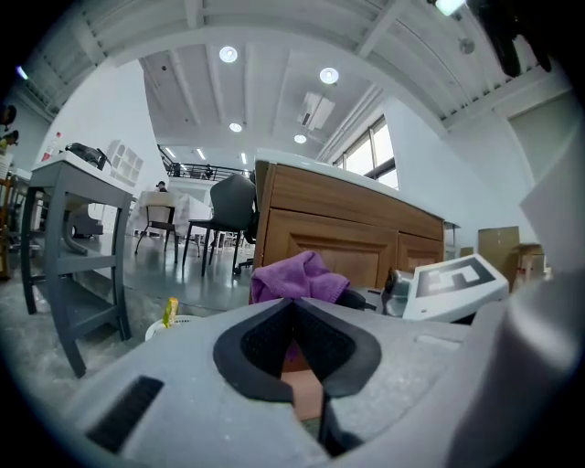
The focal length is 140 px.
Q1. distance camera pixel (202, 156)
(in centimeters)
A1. Approx. 527.4 centimeters

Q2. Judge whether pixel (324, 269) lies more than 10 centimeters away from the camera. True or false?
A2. True

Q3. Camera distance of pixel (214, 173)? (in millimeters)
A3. Approx. 5616 millimeters

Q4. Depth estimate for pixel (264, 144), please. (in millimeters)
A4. Approx. 5603 millimeters

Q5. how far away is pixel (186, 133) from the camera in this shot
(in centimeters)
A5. Approx. 435.0 centimeters

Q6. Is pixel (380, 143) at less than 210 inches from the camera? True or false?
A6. True

